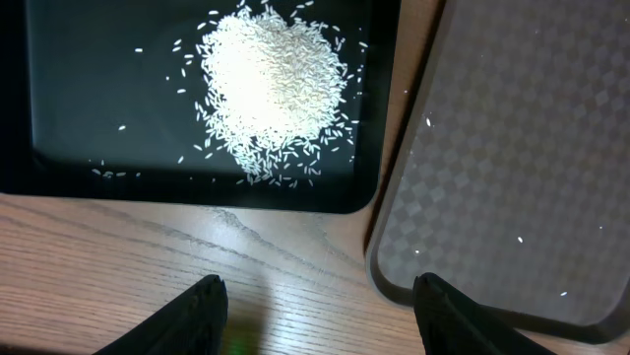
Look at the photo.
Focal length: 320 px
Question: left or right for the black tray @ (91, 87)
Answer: I'm going with left.

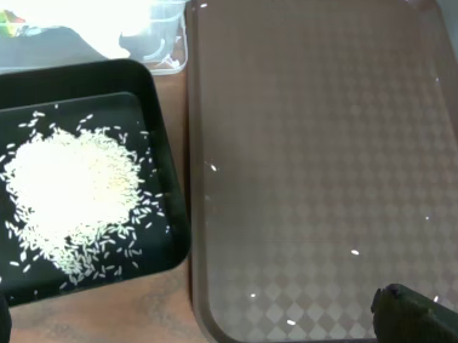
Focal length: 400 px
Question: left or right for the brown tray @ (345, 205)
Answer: I'm going with right.

